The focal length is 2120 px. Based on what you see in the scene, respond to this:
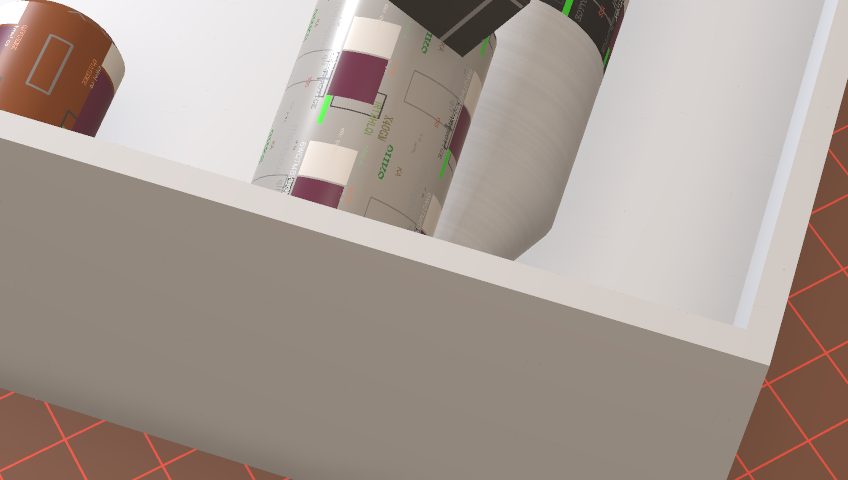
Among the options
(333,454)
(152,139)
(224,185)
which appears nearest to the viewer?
(224,185)

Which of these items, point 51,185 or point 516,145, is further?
point 516,145

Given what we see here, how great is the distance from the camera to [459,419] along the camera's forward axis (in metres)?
0.790

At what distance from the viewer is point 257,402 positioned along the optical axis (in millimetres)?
837

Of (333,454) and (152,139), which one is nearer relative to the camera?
(333,454)

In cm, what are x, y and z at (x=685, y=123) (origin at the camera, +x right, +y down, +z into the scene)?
(12.1, -5.4, 98.3)

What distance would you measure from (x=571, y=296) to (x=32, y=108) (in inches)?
12.36

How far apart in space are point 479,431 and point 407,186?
9.6cm

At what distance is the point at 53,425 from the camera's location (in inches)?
35.58

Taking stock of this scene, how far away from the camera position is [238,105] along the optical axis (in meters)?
0.982

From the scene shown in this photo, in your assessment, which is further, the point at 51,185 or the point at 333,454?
the point at 333,454

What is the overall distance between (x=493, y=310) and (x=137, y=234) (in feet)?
0.432

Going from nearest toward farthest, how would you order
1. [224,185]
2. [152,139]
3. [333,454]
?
[224,185] → [333,454] → [152,139]

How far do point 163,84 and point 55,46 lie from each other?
0.253 ft

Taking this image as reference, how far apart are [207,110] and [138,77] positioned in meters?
0.037

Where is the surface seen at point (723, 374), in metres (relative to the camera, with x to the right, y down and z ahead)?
(0.098, 0.044, 0.695)

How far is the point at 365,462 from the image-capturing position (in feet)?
2.801

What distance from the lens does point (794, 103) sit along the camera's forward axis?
990 mm

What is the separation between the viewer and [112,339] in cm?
83.0

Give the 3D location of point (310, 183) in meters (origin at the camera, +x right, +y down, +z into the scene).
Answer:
(-0.043, -0.021, 0.795)

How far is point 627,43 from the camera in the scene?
1005mm

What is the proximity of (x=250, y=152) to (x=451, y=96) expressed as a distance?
0.174 meters

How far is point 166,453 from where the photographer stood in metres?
0.899
